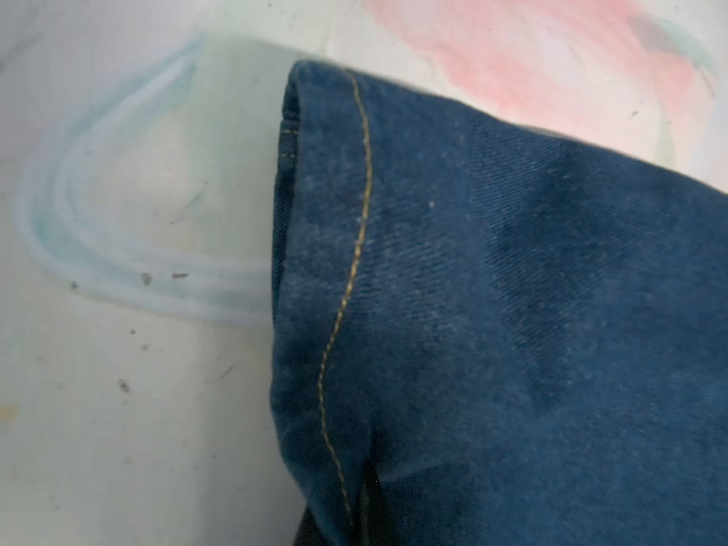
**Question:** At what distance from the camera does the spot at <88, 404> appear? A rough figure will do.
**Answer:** 8 centimetres

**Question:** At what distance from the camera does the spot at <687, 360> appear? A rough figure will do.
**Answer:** 12 centimetres

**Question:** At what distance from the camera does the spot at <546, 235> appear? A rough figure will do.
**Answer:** 11 centimetres

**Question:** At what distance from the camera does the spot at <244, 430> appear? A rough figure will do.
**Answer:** 9 centimetres

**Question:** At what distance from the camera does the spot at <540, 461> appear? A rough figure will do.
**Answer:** 10 centimetres

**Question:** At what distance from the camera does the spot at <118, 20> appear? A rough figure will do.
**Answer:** 9 centimetres

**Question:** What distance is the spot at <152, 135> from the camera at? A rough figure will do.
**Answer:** 9 centimetres

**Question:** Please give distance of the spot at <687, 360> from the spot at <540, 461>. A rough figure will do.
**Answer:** 7 centimetres

